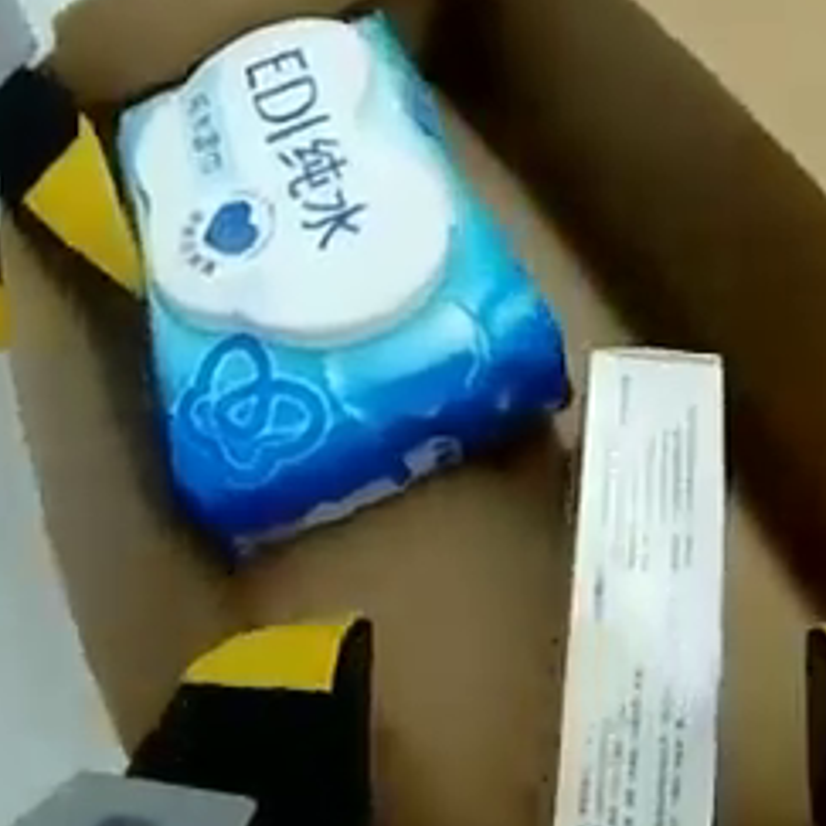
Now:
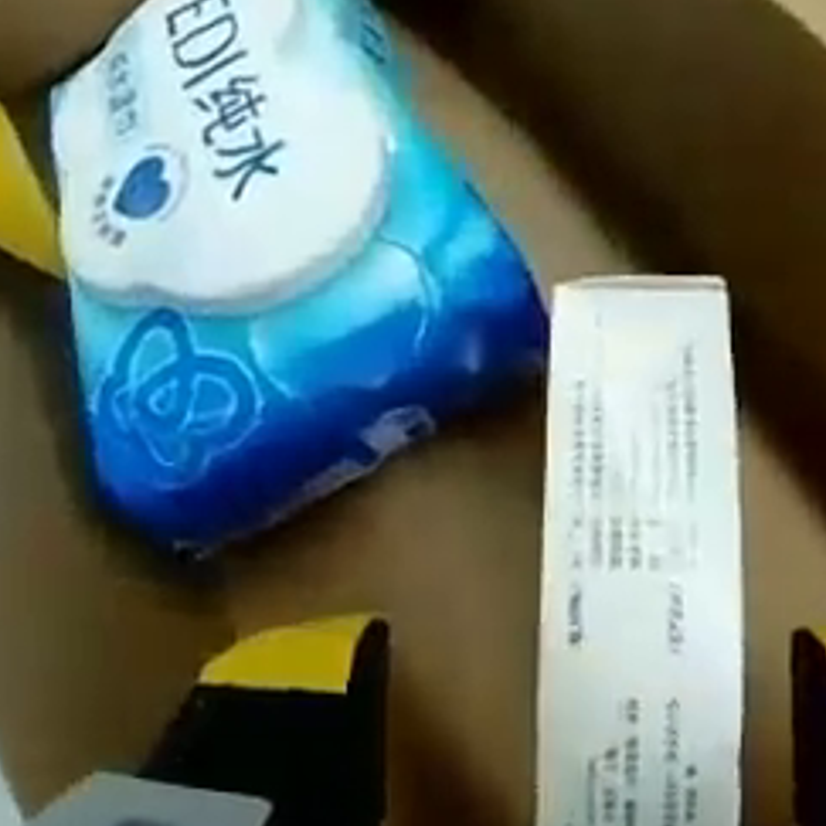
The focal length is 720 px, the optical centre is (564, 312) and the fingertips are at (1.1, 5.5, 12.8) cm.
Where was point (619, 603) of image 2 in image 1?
[629, 611]
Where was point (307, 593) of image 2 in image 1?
[339, 588]
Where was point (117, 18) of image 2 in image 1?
[195, 59]
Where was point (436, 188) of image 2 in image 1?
[489, 261]
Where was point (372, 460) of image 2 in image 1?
[406, 479]
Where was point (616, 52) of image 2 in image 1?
[635, 152]
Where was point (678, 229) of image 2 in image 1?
[679, 310]
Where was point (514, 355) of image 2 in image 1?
[538, 402]
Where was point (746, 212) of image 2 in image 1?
[737, 303]
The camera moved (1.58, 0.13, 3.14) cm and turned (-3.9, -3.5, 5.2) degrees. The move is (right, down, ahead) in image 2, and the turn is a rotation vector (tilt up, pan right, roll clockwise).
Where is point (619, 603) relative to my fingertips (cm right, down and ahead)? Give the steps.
Same point in image 1: (629, 611)
Lens distortion: significant, but it mostly cancels in the depth
With the camera's turn undone = (629, 611) rotated by (3.9, 3.5, -5.2) degrees = (696, 548)
Parallax in x = 696 − 619 = 77 px
Pixels from centre = 696 − 564 = 132 px
Depth = (focal length × move right − pixels from centre × move ahead) / parallax = (720 × 1.58 − 132 × 3.14) / 77 = (1137.6 − 414.48) / 77 = 723.12 / 77 = 9.4 cm
Right of the camera ≈ 0.8 cm
Down from the camera ≈ 4.1 cm
From the fingertips = (right, down, depth) − fingertips = (0.8, 4.1, 9.4) − (1.1, 5.5, 12.8) = (-0.3, -1.4, -3.4) cm
Between the fingers? maybe
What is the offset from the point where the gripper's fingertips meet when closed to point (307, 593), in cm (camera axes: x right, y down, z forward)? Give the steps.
Same point in image 1: (339, 588)
Lens distortion: significant, but it mostly cancels in the depth
With the camera's turn undone = (339, 588) rotated by (3.9, 3.5, -5.2) degrees = (414, 546)
Parallax in x = 414 − 307 = 107 px
Pixels from centre = 414 − 564 = -150 px
Depth = (focal length × move right − pixels from centre × move ahead) / parallax = (720 × 1.58 − (-150) × 3.14) / 107 = (1137.6 − (-471)) / 107 = 1608.6 / 107 = 15.0 cm
Right of the camera ≈ -6.0 cm
Down from the camera ≈ 6.5 cm
From the fingertips = (right, down, depth) − fingertips = (-6.0, 6.5, 15.0) − (1.1, 5.5, 12.8) = (-7.1, 1.0, 2.2) cm
Between the fingers? no
